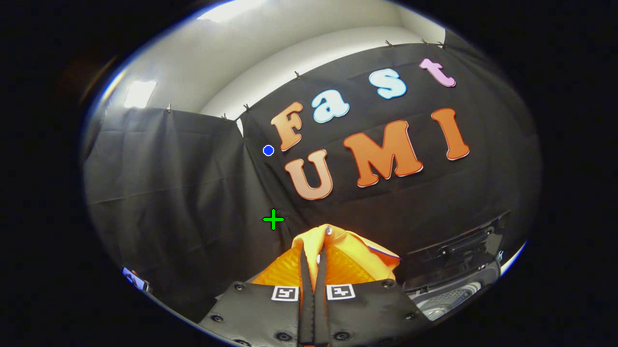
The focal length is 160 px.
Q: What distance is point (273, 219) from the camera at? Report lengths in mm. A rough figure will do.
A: 1084 mm
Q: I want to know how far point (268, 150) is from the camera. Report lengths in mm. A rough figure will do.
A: 1169 mm
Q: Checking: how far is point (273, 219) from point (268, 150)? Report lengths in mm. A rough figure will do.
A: 597 mm
